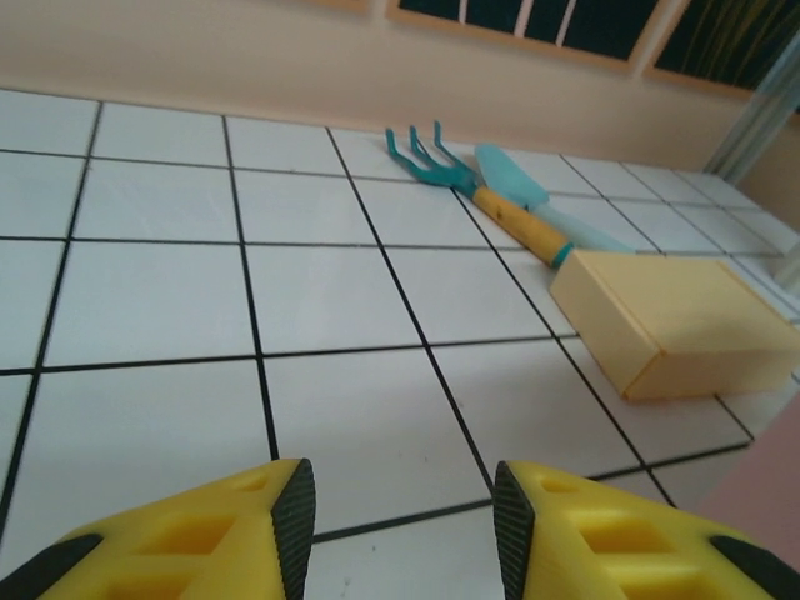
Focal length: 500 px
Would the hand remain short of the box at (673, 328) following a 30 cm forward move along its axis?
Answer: no
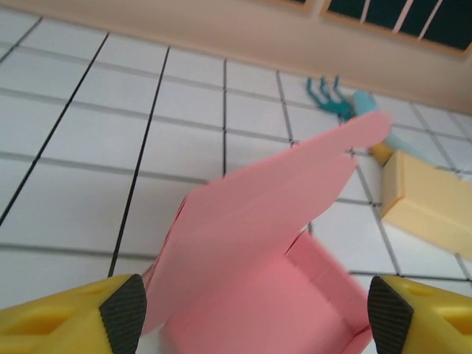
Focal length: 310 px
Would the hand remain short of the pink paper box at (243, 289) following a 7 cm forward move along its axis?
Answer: yes
